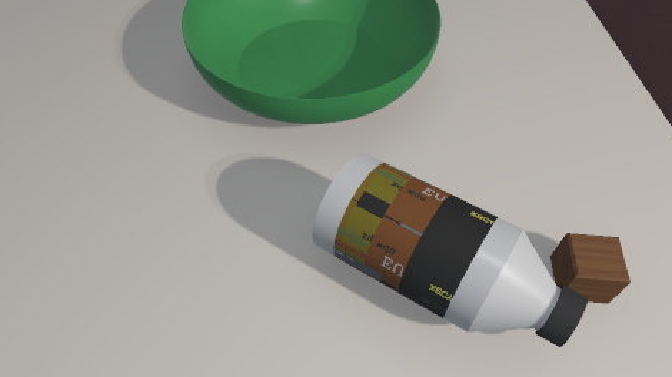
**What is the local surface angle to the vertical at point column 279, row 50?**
about 90 deg

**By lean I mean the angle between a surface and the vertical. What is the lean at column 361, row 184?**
about 80 deg

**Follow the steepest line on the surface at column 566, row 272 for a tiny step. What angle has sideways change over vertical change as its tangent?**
about 1 deg

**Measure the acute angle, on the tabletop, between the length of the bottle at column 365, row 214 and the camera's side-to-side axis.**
about 33 deg

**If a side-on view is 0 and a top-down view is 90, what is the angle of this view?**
about 52 deg

